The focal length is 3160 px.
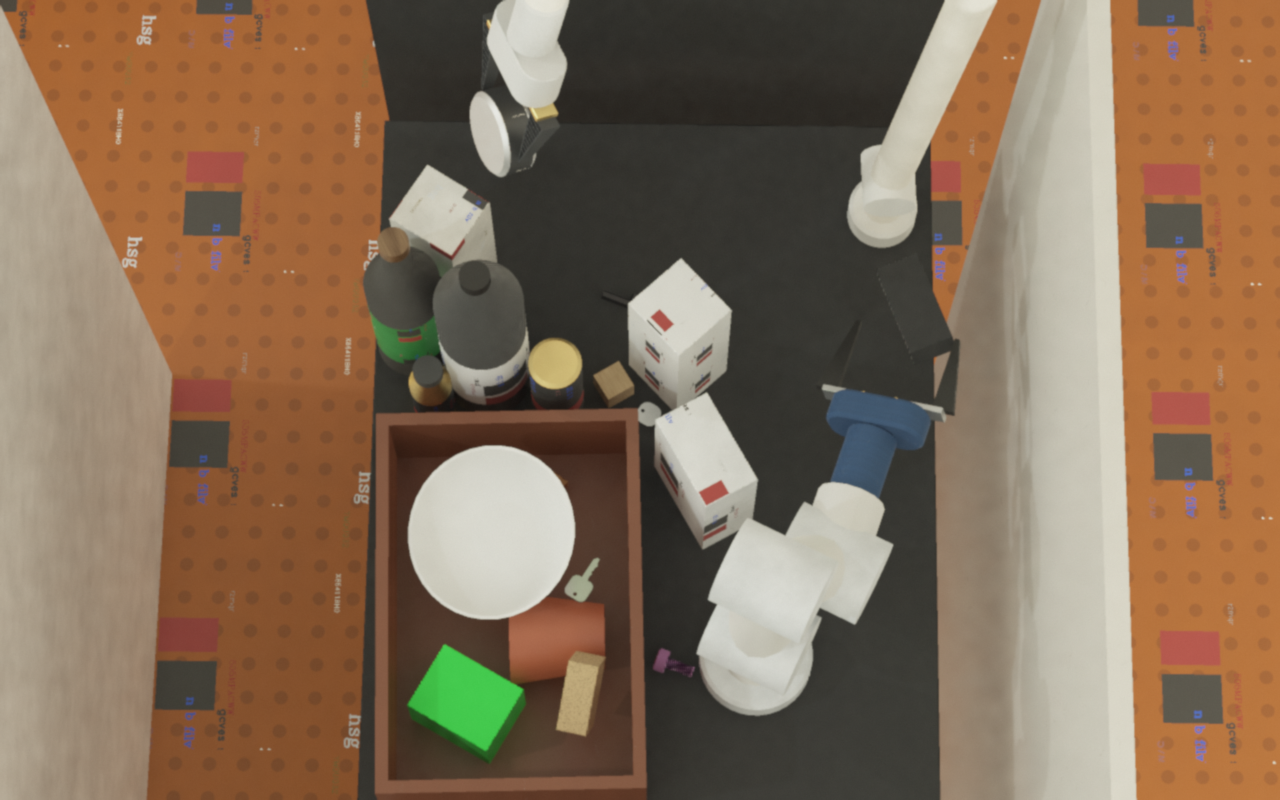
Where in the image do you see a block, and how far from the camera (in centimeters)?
(613, 384), 323.9 centimeters

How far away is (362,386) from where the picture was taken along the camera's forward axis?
4256mm

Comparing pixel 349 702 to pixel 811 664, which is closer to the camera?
pixel 811 664

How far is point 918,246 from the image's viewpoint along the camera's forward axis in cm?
331.6

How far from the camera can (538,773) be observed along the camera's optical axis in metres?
3.148

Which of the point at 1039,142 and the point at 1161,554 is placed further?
the point at 1161,554

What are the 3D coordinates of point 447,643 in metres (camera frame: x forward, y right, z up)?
(3.187, -0.194, -0.246)

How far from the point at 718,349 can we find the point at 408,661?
443 mm

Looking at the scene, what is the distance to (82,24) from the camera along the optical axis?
4.412 metres

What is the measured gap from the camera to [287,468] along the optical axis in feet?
13.853

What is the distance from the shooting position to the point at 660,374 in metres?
3.192

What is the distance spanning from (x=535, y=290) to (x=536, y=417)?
21.2 cm

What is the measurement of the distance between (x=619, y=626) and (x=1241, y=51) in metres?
1.646

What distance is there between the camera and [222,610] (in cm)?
416.5

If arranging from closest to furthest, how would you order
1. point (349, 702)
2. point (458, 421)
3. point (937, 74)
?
point (937, 74), point (458, 421), point (349, 702)

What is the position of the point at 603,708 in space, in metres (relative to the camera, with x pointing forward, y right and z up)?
(3.167, -0.037, -0.309)

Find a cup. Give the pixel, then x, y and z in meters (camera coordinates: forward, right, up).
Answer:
[553,637], at (3.102, -0.085, -0.233)

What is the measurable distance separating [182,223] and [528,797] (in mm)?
1502

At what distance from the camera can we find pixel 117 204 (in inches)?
170.60
